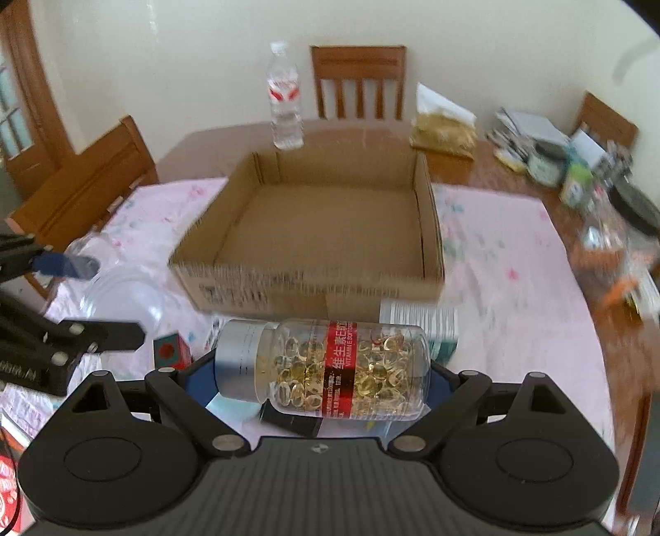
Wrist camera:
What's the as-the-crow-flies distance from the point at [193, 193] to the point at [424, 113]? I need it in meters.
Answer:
Roughly 0.463 m in a straight line.
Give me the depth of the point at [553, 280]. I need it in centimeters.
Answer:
That's 30.9 cm.
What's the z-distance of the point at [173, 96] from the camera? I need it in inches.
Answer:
46.5 in or so.
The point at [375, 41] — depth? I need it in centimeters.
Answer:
It's 93.8 cm away.
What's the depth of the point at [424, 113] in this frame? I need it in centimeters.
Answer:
Its depth is about 51.5 cm.
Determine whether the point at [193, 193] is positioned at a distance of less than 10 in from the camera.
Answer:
no
